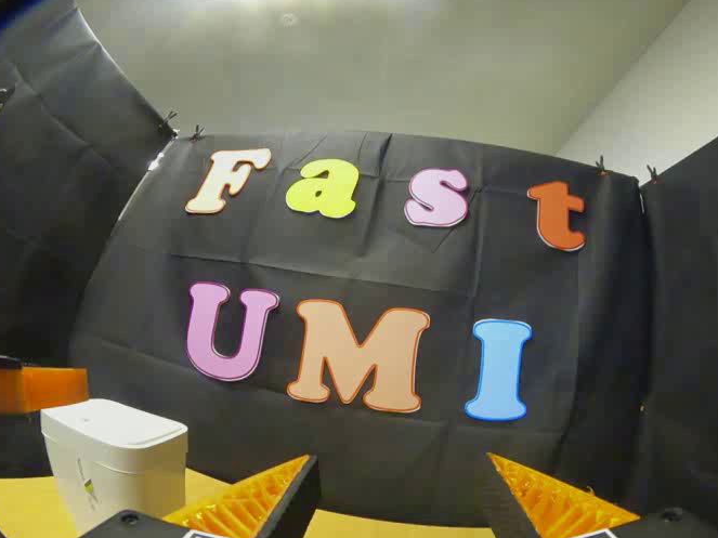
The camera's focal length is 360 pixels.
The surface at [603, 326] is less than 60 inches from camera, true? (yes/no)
yes

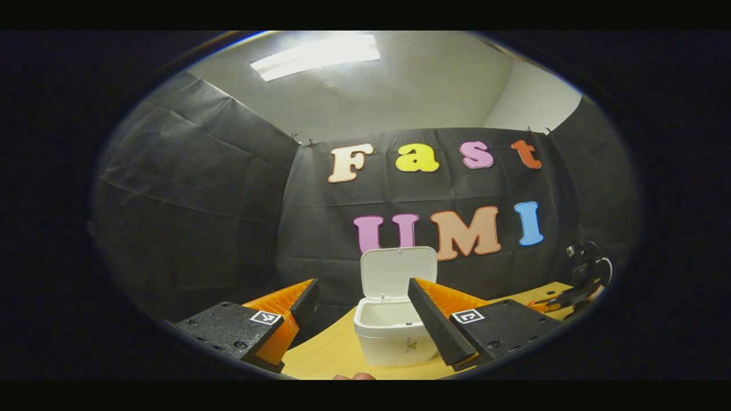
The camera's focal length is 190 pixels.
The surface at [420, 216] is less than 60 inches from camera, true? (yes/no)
yes

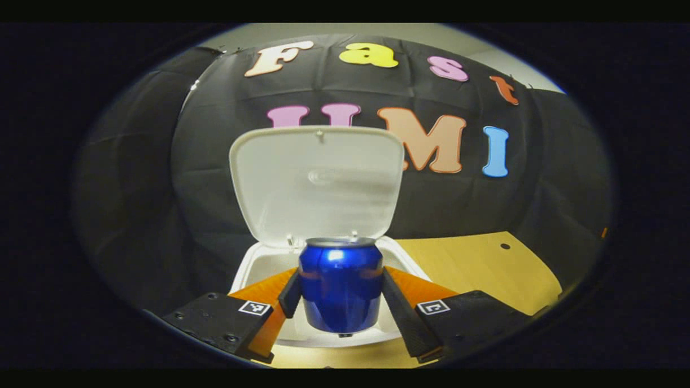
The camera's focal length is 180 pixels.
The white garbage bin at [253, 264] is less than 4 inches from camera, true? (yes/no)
no

